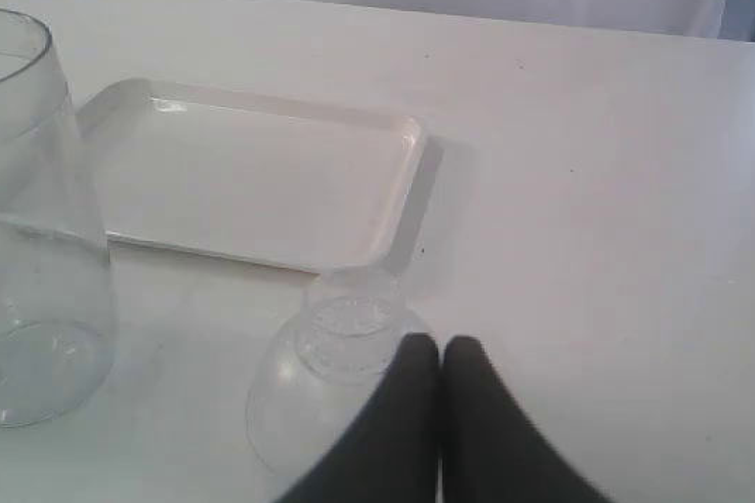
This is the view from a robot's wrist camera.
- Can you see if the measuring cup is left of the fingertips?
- yep
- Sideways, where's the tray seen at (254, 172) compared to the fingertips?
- Probably 11.7cm left.
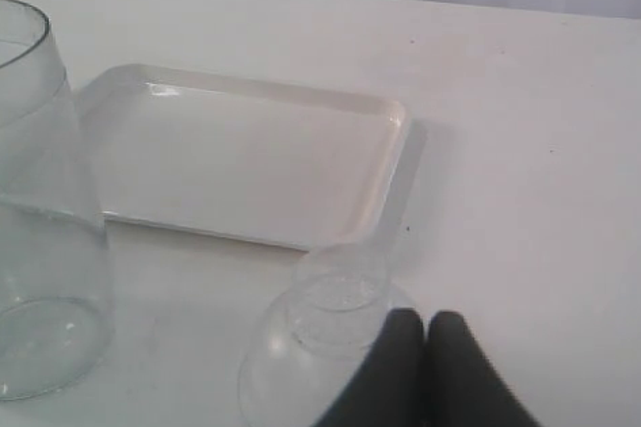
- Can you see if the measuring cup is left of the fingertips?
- yep
